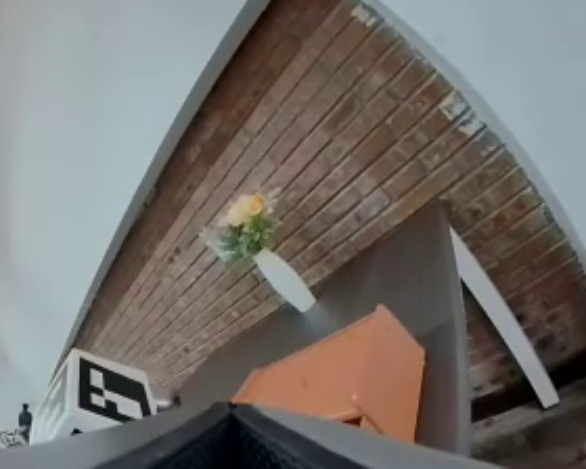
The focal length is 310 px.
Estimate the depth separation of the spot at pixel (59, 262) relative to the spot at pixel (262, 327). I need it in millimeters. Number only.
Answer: 184
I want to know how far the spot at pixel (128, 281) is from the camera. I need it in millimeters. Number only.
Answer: 965
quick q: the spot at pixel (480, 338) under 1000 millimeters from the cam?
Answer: yep
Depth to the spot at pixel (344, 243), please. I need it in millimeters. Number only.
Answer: 677
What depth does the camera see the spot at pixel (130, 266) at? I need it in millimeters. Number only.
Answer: 936
